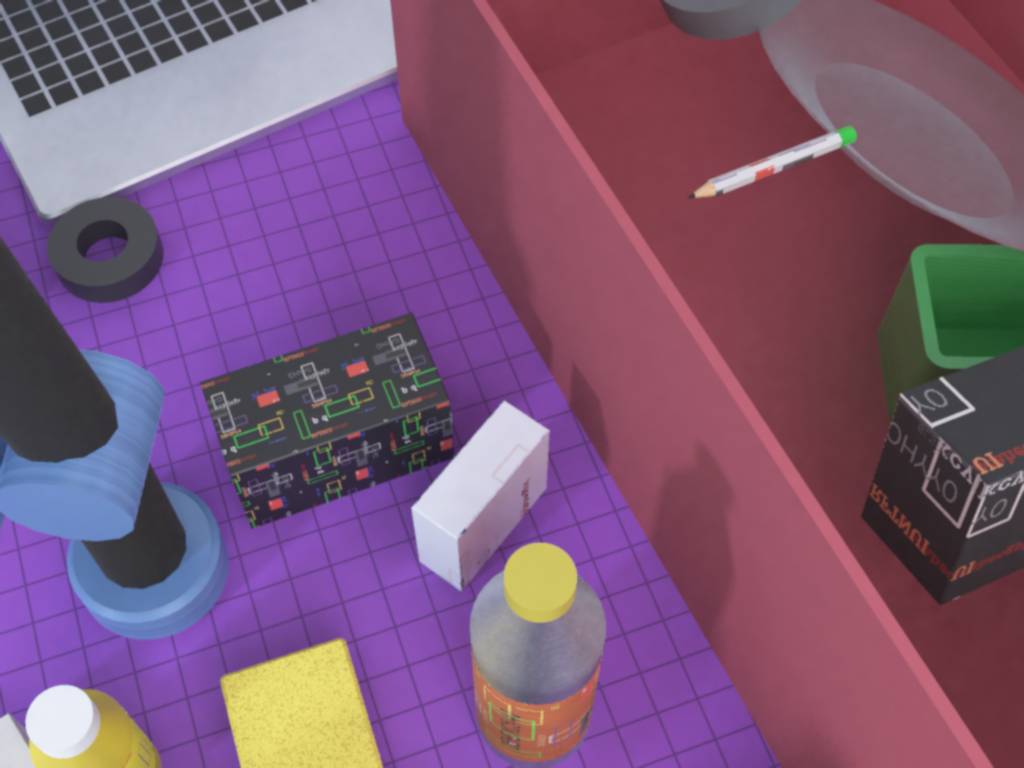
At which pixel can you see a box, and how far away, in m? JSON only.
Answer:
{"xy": [331, 419], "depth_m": 0.736}

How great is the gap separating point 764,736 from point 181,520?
332mm

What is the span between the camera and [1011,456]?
24.36 inches

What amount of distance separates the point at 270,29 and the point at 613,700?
1.706 ft

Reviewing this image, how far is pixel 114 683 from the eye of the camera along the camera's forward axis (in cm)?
73.7

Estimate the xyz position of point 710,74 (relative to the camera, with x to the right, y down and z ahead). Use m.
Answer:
(0.137, -0.213, 0.946)

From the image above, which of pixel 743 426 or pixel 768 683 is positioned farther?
pixel 768 683

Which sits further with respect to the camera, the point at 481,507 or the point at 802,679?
the point at 481,507

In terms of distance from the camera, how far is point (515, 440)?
0.726 meters

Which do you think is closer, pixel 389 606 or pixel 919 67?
pixel 389 606

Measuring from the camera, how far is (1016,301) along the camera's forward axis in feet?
2.667

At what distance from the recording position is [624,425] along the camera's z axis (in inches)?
28.83

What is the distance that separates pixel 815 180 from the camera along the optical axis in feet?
2.955

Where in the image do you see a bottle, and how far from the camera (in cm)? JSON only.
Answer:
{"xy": [536, 657], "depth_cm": 58.5}

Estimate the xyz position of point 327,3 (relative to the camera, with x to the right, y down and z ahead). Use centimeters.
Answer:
(-13.0, -26.8, 96.6)

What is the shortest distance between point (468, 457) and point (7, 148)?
407mm

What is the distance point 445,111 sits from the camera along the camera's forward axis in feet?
2.678

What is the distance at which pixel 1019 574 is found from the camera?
765mm

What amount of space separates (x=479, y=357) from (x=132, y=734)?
0.995 ft
